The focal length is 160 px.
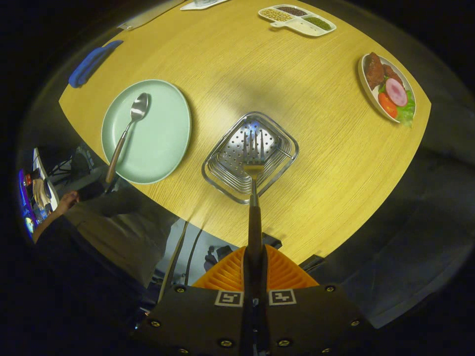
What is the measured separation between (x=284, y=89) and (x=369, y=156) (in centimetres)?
22.3

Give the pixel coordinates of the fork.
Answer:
[253, 163]

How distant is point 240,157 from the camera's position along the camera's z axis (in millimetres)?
264

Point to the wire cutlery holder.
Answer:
[218, 170]

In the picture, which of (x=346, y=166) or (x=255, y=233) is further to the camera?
(x=346, y=166)

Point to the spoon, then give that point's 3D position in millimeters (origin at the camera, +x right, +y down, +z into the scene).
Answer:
[126, 131], at (-223, -108, 256)

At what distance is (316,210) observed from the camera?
0.298 meters

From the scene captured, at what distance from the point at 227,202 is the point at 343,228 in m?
0.283

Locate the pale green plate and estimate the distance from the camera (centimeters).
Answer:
(162, 138), 26.9 centimeters

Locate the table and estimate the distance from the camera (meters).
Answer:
[332,163], 0.260 meters

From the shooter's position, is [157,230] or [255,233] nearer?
[255,233]

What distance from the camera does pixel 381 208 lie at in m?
0.277

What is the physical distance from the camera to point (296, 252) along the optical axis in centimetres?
34.9

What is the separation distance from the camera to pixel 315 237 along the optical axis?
326mm

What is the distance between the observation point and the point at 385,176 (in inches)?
9.82

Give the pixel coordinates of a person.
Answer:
(85, 218)

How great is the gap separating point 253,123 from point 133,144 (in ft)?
0.781

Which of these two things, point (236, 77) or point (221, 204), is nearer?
point (236, 77)

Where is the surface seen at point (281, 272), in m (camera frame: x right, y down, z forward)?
(0.027, 0.072, 0.087)

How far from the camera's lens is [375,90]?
0.608ft

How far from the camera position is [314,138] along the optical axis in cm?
24.9

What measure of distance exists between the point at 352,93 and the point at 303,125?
0.135 metres

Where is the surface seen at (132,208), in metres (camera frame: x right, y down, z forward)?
(-0.407, 0.125, 0.518)
